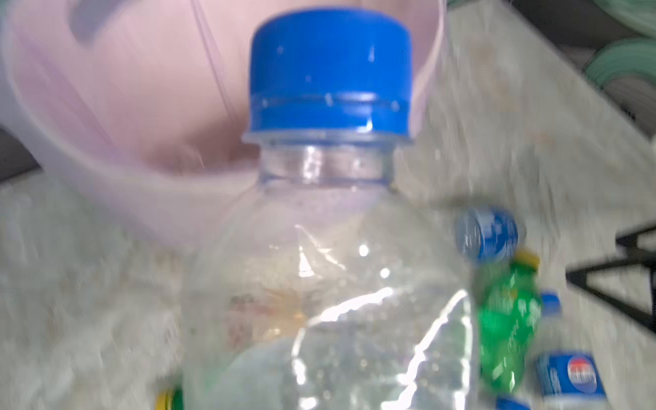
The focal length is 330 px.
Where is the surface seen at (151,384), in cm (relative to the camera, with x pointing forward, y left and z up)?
(37.3, 20.8, -19.8)

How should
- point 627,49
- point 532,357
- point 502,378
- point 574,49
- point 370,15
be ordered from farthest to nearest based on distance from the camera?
1. point 574,49
2. point 627,49
3. point 532,357
4. point 502,378
5. point 370,15

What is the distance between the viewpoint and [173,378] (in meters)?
0.38

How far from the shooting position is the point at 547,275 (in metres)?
0.46

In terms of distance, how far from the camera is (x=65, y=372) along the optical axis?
0.37 m

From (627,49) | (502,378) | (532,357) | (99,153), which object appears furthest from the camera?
(627,49)

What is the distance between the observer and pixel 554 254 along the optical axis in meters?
0.47

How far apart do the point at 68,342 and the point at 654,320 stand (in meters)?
0.58

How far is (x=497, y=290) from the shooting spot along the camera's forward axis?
39.4cm

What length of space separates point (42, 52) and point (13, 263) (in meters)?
0.36

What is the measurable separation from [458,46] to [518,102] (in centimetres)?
14.4

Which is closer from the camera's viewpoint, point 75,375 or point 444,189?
point 75,375

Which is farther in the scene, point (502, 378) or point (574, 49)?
point (574, 49)

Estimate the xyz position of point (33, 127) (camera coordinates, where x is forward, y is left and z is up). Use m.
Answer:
(0.161, 0.146, 0.035)

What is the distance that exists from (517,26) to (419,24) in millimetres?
576

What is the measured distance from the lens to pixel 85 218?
461 millimetres

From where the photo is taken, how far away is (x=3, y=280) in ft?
1.37

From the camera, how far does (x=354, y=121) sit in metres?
0.06

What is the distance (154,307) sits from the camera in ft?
1.35

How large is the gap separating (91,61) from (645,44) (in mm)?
783

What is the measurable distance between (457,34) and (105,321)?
719mm

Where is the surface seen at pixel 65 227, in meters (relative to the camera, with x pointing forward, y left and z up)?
(0.453, 0.371, -0.031)

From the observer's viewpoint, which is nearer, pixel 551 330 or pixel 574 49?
pixel 551 330
